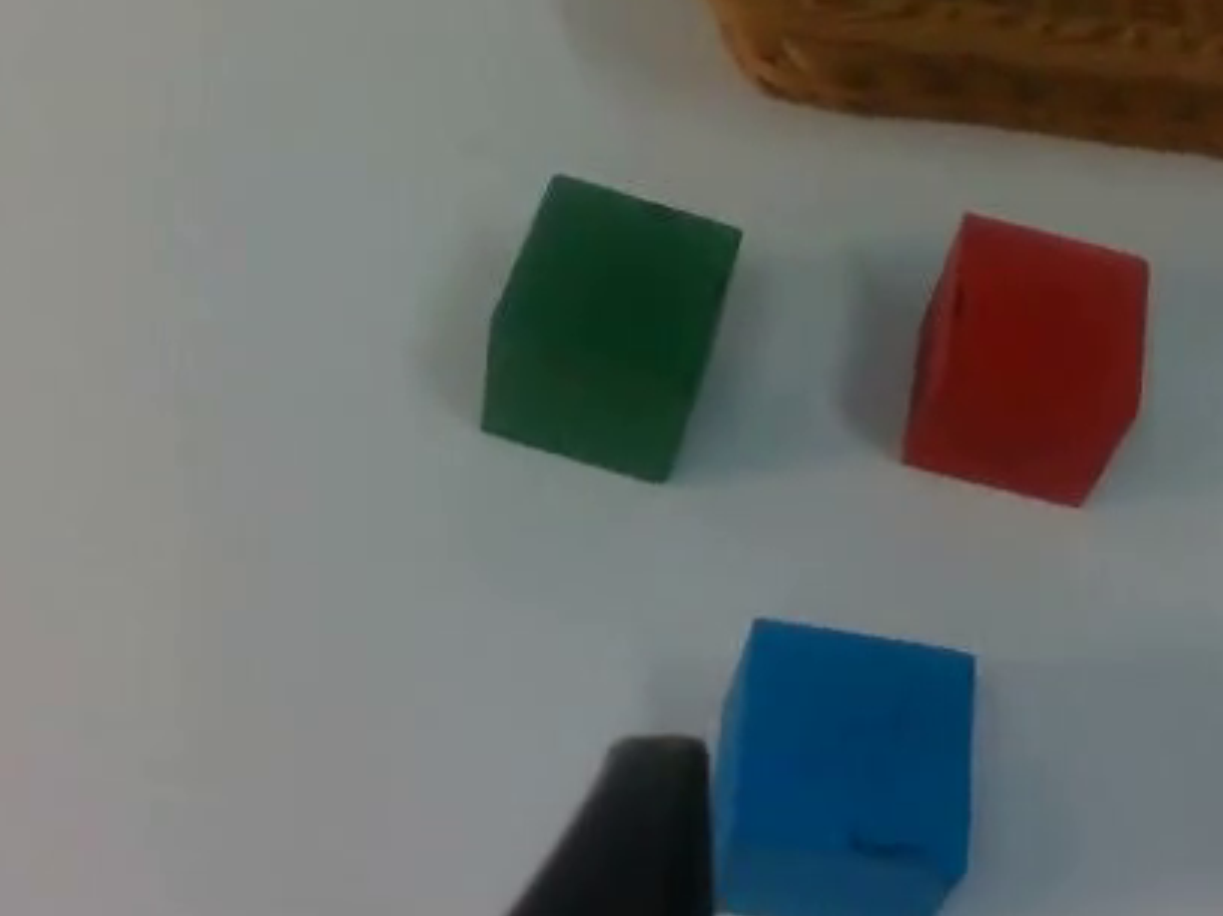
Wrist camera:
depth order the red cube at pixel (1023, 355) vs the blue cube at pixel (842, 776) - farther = red cube
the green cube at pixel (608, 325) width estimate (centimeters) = 5.1
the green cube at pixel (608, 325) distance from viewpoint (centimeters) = 43.2
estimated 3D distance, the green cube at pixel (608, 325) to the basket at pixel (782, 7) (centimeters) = 10.5
